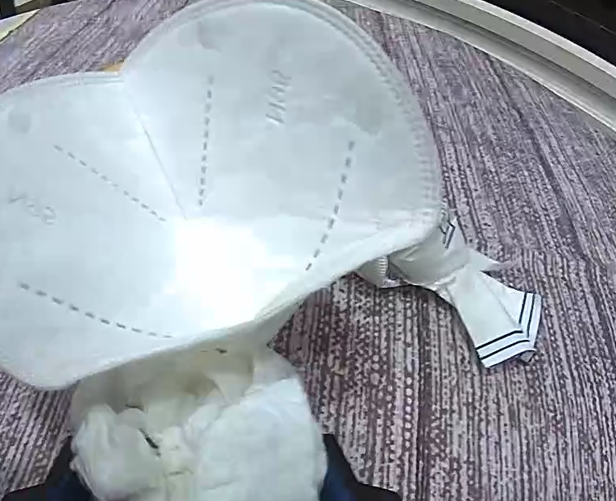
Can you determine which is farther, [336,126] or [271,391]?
[336,126]

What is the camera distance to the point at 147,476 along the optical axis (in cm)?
8.9

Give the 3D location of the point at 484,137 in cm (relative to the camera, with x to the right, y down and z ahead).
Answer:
(10.0, -6.5, 26.3)

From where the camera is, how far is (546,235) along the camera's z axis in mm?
211

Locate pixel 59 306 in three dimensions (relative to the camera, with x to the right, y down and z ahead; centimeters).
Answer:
(-5.2, 1.1, 9.6)

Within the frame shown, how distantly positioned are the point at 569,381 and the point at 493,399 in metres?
0.035

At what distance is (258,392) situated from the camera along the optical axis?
95 millimetres

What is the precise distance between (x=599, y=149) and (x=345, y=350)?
0.789 feet

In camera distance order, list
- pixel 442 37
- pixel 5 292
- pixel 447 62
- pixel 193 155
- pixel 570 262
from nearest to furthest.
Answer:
pixel 5 292 → pixel 193 155 → pixel 570 262 → pixel 447 62 → pixel 442 37

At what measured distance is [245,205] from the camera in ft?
0.412

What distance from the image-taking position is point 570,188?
24.0cm

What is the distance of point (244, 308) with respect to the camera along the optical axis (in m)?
0.101

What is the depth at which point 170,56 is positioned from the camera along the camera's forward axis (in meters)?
0.130

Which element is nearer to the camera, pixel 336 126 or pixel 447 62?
pixel 336 126

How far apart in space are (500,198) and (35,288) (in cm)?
20.2

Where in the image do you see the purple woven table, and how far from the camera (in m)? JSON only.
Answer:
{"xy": [564, 449], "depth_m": 0.138}

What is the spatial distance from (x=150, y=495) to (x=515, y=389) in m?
0.121

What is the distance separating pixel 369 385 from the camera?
14.9cm

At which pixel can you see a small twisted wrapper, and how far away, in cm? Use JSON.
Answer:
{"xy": [483, 304], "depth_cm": 16.5}

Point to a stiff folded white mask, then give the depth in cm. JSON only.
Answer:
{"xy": [177, 191], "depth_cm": 13.1}
